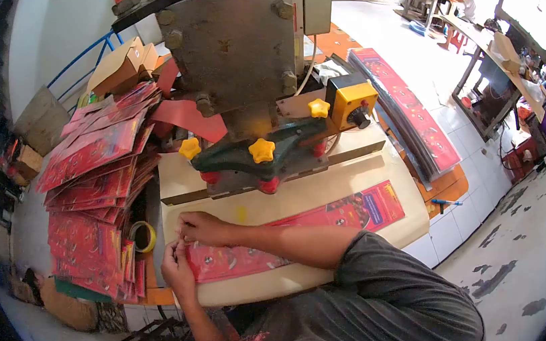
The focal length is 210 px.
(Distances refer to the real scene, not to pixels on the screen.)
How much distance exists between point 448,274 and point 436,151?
38.67 inches

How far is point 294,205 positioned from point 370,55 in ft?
2.06

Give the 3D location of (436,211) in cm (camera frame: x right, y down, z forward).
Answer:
(45.3, 12.4, 43.4)

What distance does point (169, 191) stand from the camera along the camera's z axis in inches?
20.82

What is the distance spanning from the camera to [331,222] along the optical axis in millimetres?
460

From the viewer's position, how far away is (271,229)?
40.9 cm

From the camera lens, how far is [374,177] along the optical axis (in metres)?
0.49

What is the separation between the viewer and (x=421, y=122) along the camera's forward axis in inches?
19.17

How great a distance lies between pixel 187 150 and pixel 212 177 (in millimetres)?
99

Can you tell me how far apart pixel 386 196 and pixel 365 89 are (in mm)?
287

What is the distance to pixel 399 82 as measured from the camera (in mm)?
568

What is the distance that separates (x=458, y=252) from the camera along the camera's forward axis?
961mm

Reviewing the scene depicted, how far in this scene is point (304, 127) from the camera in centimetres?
35.2

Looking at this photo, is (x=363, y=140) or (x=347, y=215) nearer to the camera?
(x=347, y=215)

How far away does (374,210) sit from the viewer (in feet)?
1.48

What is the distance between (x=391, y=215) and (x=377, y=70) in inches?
19.85

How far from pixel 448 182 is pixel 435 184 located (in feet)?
0.20

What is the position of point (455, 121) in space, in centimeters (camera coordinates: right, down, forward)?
(203.1, -49.4, 157.4)

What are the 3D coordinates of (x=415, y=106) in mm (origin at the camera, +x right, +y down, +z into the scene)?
(451, -195, 516)
